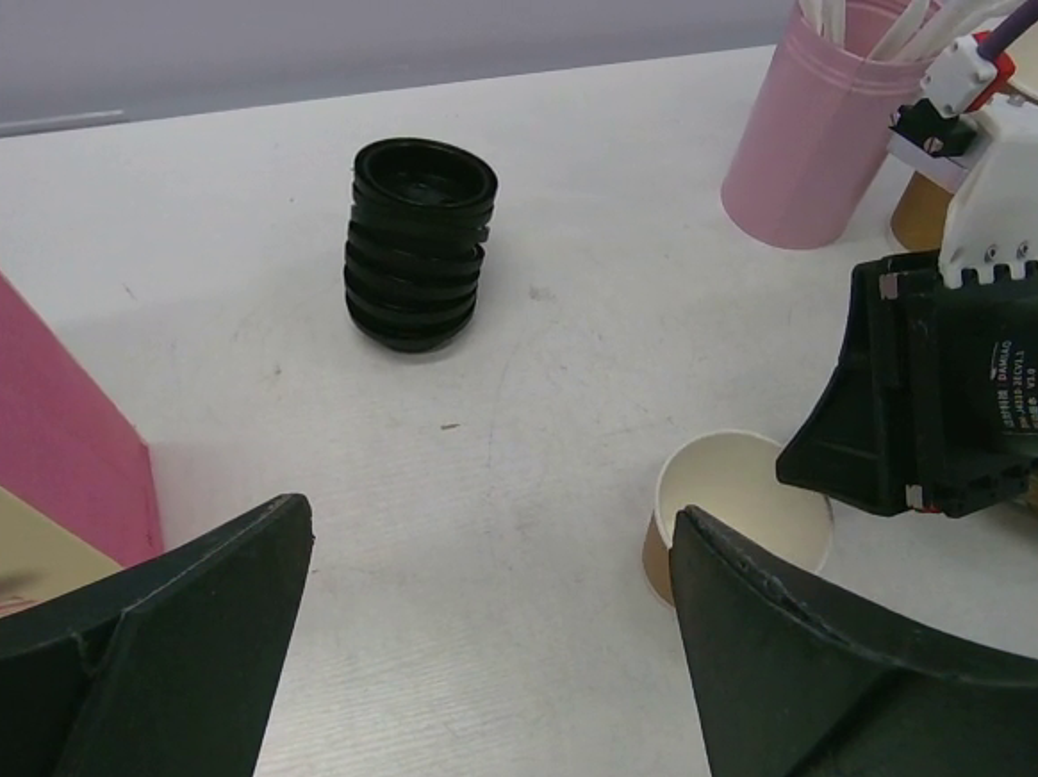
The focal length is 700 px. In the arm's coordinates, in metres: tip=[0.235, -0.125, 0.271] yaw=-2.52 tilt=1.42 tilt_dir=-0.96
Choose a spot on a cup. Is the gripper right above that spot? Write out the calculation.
Cup: pixel (723, 473)
Spot straight below the gripper: (476, 717)
Error right in the image ~ 0.125 m
Error up in the image ~ 0.112 m
Image right, in the arm's axes = (cos(yaw), sin(yaw)) = (cos(-2.52), sin(-2.52)) = (-0.813, -0.582)
Image up, in the arm's axes = (-sin(yaw), cos(yaw)) = (0.582, -0.813)
Move = error right * image right + error up * image up = 0.125 * (-0.813, -0.582) + 0.112 * (0.582, -0.813) = (-0.036, -0.164) m
Goal = tip + move = (0.235, -0.125) + (-0.036, -0.164) = (0.199, -0.289) m
Length of the move = sqrt((-0.036)**2 + (-0.164)**2) = 0.168 m
Lined up (within 0.02 m)? 0.168 >= 0.02, so no
